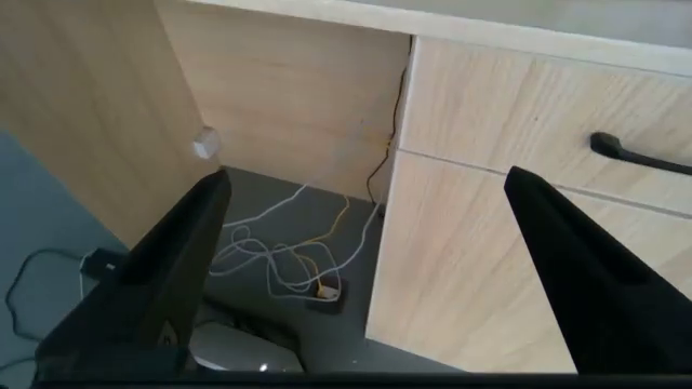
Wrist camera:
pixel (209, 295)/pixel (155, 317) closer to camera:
pixel (155, 317)
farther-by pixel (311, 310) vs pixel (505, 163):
84.3cm
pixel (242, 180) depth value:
146.1cm
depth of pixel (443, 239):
48.9cm
